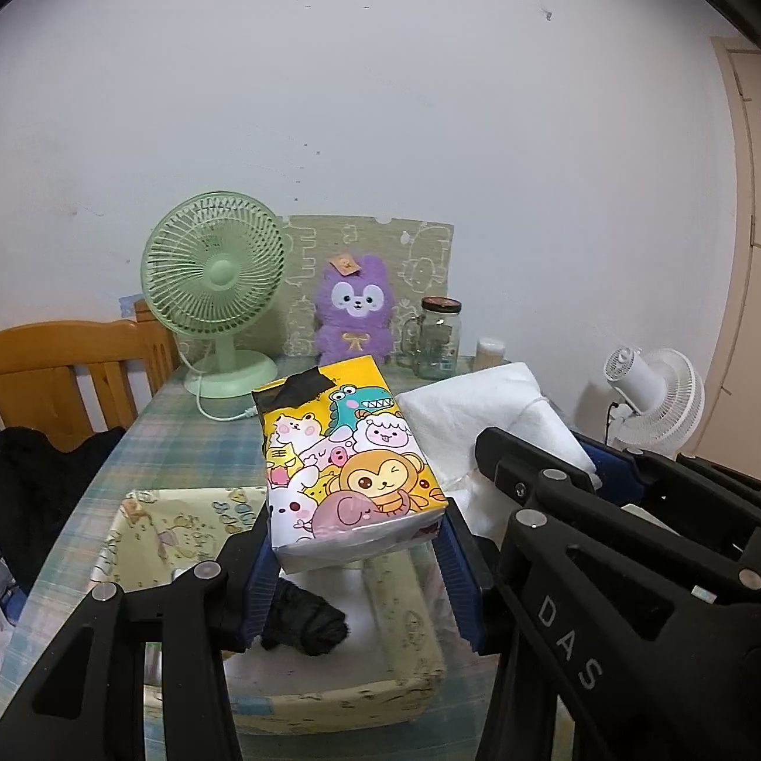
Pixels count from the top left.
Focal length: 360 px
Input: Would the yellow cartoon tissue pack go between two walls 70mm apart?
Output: yes
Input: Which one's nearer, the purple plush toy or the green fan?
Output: green fan
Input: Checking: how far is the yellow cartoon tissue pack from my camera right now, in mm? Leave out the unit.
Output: 99
